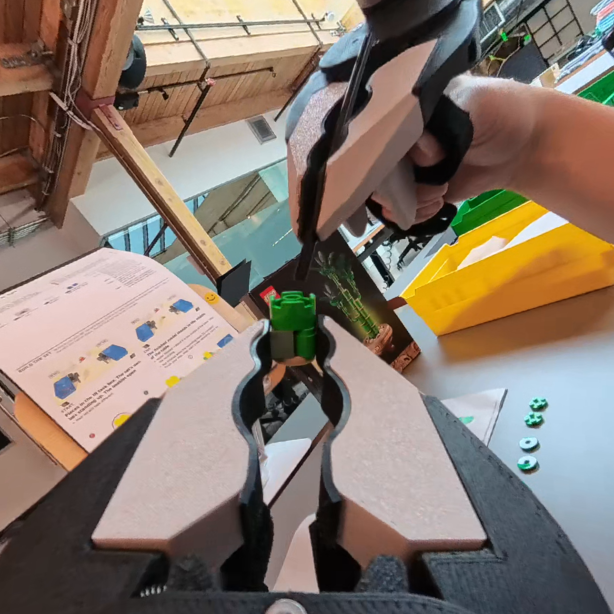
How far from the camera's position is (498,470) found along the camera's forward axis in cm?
7.3

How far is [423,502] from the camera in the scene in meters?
0.066

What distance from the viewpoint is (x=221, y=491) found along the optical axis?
0.220 feet

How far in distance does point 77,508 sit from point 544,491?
0.343 meters

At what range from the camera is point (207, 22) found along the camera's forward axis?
4539mm

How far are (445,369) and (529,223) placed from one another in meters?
0.319

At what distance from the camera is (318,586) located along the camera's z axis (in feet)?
1.081

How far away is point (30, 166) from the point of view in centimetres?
411.1

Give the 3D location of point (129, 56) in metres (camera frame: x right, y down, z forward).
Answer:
(-1.383, -1.899, 3.260)

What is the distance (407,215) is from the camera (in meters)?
0.192

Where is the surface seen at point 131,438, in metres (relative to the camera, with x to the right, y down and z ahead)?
(-0.038, 0.029, 0.079)

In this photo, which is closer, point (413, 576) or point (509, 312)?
point (413, 576)

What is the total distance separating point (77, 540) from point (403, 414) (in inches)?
2.70

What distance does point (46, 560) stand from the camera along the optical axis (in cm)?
5.5

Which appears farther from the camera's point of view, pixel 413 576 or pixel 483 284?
pixel 483 284

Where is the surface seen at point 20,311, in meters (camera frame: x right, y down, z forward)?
(-0.419, 0.013, 0.555)

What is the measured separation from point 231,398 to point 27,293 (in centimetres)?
67.4

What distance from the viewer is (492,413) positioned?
41.4cm

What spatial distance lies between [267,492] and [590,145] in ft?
1.775

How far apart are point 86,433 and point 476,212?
0.818 m
